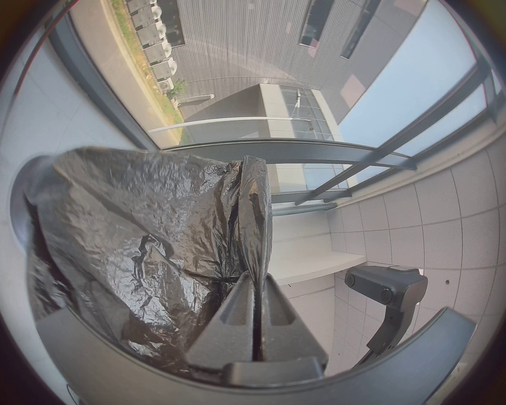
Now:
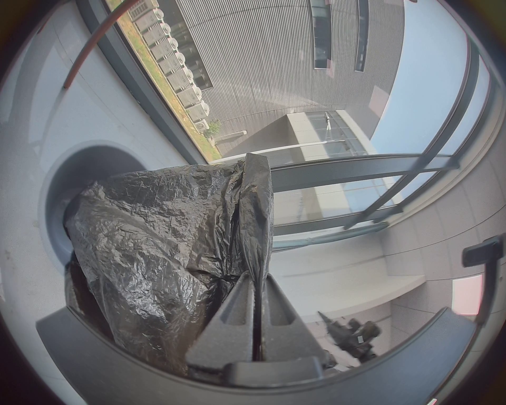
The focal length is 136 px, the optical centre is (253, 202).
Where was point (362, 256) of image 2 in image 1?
[309, 231]
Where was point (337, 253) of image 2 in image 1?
[286, 226]
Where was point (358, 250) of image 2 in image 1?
[306, 226]
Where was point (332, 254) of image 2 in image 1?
[281, 226]
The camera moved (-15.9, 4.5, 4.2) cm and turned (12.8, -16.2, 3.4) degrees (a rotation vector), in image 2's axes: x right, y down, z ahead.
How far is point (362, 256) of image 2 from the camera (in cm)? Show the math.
In image 1: (309, 231)
Lens distortion: too large to triangulate
Depth ~ 245.1 cm
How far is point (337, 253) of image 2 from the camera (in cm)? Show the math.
In image 1: (286, 226)
Lens distortion: too large to triangulate
Depth ~ 260.8 cm
